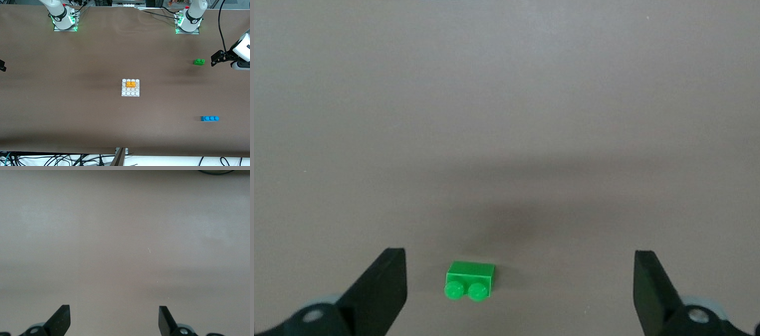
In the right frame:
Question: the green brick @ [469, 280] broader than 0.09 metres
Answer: No

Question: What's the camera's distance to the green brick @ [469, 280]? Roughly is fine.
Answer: 21 inches

